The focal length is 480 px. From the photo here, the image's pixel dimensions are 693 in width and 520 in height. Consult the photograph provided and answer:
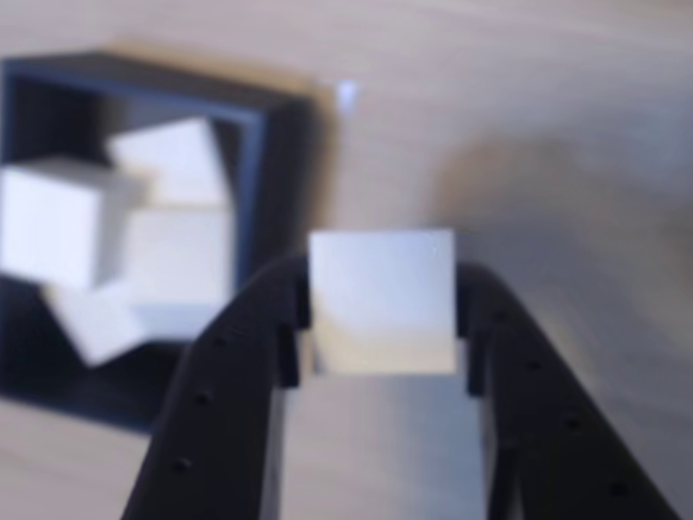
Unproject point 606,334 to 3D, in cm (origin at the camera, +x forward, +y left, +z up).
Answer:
(16.2, -9.0, -2.6)

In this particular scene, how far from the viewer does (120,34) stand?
172mm

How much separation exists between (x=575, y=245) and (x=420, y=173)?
5.9 cm

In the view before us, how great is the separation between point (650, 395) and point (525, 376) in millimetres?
105

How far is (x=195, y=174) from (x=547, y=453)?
0.14 metres

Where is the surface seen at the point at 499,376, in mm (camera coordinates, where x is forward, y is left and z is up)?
(90, -29, -22)

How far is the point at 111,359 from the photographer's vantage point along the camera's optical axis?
19.2 centimetres

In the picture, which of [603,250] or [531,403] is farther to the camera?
[603,250]

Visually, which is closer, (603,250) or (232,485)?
(232,485)

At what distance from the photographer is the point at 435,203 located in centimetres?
16.5

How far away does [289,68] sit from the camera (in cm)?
16.5

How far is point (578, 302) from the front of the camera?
163mm

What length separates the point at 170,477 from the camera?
0.251ft

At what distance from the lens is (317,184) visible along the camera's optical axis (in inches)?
6.72

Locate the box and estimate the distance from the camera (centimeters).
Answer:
(146,244), 17.0 centimeters

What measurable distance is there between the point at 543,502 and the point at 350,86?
5.33 inches

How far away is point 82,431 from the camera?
0.21m
